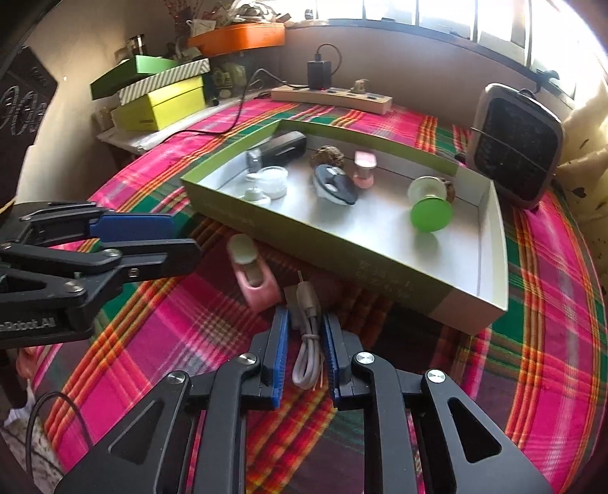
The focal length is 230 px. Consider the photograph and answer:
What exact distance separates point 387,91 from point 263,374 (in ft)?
2.036

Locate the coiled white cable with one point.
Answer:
(308,342)

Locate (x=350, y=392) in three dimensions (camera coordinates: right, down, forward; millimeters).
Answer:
(16, 45, 67)

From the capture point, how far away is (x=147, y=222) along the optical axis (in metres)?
0.122

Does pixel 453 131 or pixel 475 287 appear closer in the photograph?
pixel 475 287

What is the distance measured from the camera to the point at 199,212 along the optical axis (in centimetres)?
19.3

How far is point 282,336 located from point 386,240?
10.7 cm

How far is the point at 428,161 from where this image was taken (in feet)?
0.613

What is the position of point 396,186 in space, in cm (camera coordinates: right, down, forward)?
(8.9, -6.4, 20.1)

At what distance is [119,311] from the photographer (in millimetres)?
133

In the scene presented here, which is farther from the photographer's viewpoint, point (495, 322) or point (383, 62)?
point (383, 62)

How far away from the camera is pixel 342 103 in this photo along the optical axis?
37.6cm

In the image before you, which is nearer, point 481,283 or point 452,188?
point 481,283

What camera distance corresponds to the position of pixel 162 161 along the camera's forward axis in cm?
27.8

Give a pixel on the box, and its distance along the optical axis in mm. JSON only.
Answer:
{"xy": [380, 274], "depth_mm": 119}

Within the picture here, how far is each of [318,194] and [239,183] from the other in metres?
0.078

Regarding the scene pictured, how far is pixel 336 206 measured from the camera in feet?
0.611

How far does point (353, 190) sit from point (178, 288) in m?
0.154

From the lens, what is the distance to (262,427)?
0.092m
